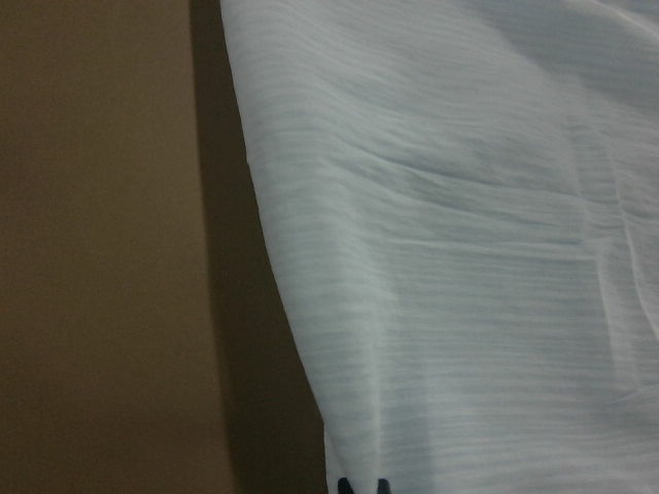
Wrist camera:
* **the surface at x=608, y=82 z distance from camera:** 256mm.
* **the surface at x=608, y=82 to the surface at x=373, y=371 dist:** 207mm.
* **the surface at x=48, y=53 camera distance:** 180mm.
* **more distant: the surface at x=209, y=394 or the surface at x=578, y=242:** The surface at x=578, y=242.
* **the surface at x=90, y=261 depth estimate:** 169mm.
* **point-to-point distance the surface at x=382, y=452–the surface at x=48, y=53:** 195mm.
